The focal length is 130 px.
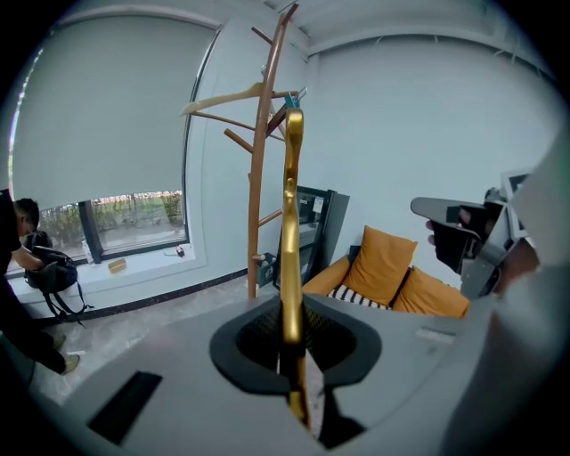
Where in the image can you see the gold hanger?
(292, 223)

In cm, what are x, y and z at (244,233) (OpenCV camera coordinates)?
(-41.2, 6.7, 127.1)

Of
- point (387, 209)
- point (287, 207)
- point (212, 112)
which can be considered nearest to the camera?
point (287, 207)

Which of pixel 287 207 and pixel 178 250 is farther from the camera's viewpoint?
pixel 178 250

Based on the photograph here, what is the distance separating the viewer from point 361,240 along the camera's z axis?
1.111 m

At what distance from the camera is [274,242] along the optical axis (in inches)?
62.21

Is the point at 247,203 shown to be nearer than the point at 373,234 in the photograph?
No

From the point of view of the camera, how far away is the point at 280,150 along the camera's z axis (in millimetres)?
1243

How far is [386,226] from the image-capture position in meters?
0.959

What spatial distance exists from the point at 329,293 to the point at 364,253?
0.396 meters

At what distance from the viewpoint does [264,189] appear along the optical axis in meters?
1.271

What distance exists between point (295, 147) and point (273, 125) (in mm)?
260

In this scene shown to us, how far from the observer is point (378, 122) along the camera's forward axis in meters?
0.833

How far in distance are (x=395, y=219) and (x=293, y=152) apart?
1174 mm

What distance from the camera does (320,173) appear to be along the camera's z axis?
126.6cm

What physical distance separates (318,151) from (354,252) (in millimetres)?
1027

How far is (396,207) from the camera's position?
2.930 feet

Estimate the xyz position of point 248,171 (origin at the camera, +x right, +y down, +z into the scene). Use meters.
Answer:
(-0.335, -0.481, 1.090)
